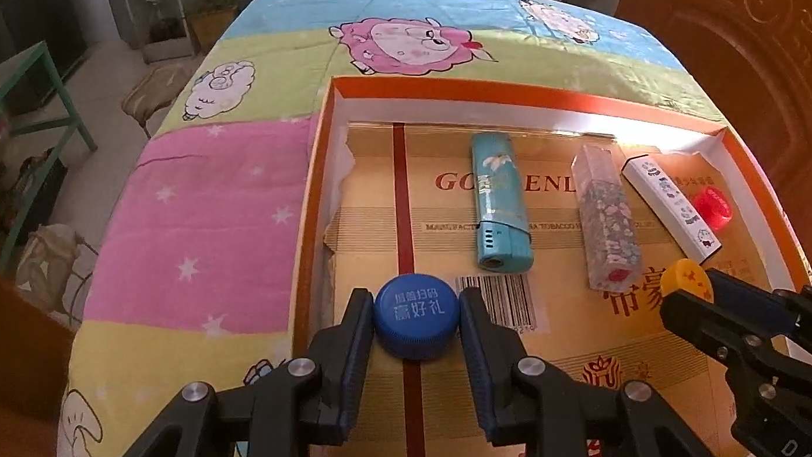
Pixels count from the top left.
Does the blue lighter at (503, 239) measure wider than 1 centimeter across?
yep
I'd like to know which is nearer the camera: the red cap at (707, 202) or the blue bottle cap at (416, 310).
the blue bottle cap
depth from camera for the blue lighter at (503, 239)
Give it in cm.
roughly 14.1 centimeters
